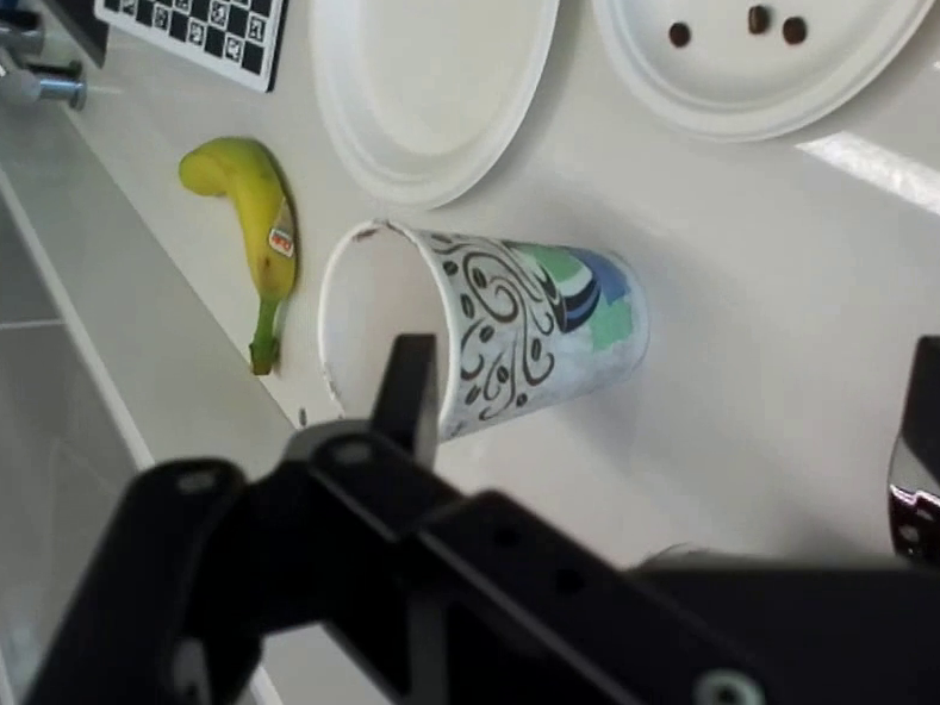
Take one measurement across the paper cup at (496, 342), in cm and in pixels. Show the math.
Actual size ≈ 13.1 cm
Edge pixels: (320, 317), (637, 362)
Size in pixels = sqrt((637 - 320)^2 + (362 - 317)^2) = 320 px
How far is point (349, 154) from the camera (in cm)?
51.3
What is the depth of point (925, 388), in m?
0.15
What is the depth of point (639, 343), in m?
0.36
